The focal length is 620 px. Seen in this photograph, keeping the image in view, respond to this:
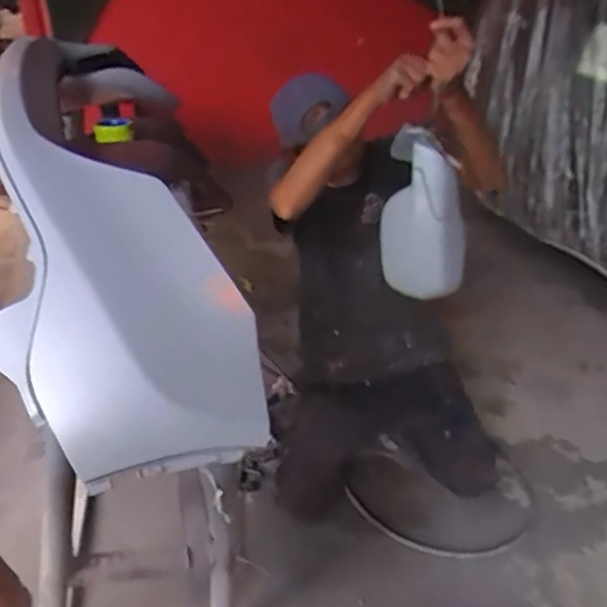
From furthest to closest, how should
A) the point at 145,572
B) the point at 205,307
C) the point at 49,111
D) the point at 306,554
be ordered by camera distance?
the point at 306,554
the point at 49,111
the point at 145,572
the point at 205,307

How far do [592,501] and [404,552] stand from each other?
1.871 ft

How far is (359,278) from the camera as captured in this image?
1.529 metres

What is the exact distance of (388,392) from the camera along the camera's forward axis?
1536mm

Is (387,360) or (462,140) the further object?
(387,360)

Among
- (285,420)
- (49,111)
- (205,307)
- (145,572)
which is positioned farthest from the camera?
(285,420)

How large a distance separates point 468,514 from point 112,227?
3.993 ft

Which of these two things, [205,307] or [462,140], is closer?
[205,307]

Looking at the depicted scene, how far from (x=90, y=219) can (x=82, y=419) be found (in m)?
0.430

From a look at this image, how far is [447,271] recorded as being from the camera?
1220 mm

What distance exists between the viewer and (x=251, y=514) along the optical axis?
1.577 metres

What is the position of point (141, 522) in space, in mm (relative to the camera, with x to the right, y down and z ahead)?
(-392, 528, 1500)

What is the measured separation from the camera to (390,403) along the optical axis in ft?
5.058

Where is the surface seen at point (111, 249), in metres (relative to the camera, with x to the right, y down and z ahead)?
(-0.334, -0.094, 1.079)

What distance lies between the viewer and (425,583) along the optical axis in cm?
142.0

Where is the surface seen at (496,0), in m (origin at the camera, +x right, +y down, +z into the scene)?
(0.537, -0.842, 1.726)

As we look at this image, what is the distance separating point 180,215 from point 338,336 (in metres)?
0.720

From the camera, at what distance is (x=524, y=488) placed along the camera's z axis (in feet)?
5.383

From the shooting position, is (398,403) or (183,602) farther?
(398,403)

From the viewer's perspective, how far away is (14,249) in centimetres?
259.8

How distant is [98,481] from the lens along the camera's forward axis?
786 millimetres

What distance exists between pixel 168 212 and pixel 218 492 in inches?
18.18

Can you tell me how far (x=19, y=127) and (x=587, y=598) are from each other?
154.1 cm
